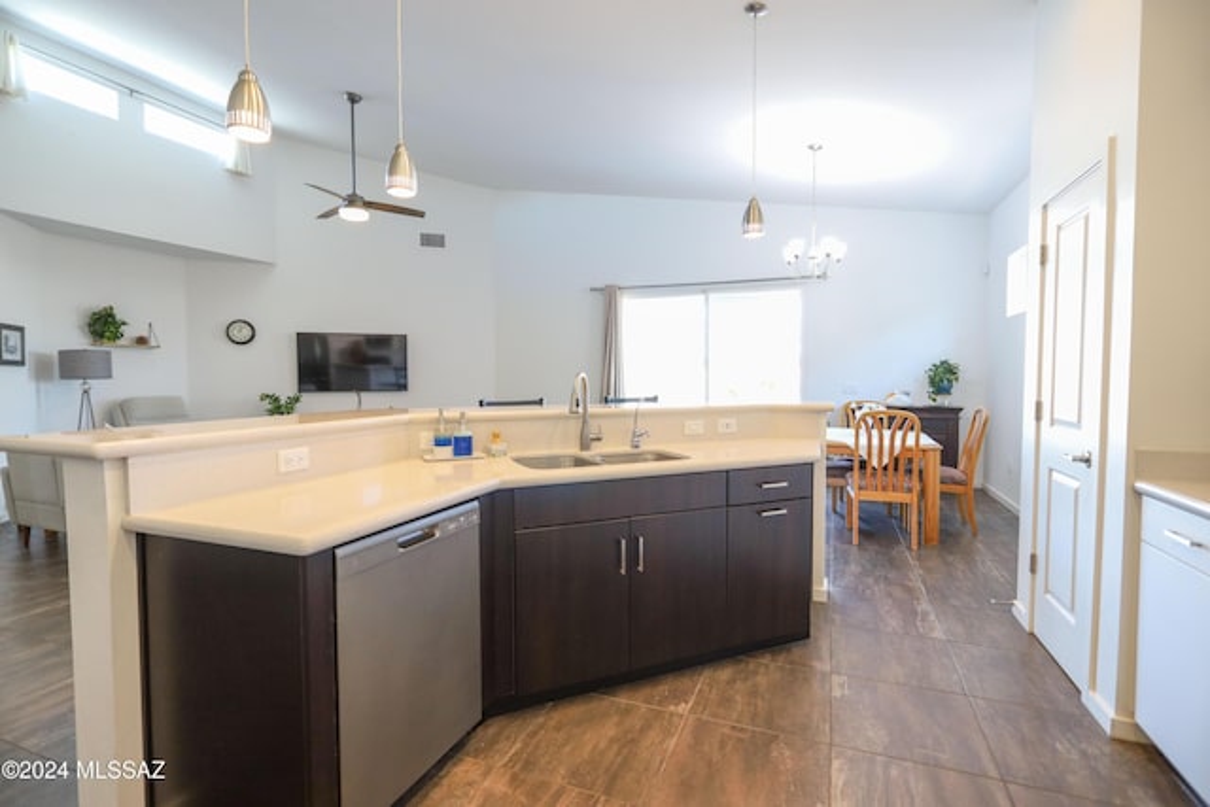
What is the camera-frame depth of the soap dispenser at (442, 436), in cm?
234.3
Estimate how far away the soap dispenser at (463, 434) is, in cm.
236.5
